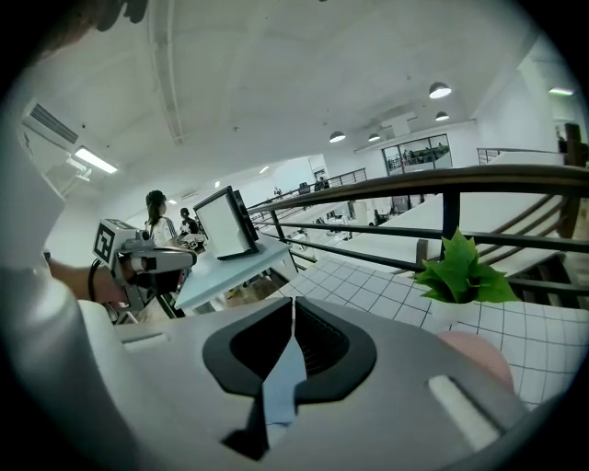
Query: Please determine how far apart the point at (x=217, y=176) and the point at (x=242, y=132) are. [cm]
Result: That's roughly 139.2 centimeters.
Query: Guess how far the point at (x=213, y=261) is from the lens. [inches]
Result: Estimated at 42.9 inches.
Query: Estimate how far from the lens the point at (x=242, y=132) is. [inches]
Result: Around 125.6 inches.
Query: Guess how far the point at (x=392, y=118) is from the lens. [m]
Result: Around 3.849 meters.
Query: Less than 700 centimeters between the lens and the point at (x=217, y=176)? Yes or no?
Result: Yes.
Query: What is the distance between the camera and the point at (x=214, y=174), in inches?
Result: Maybe 130.6 inches.
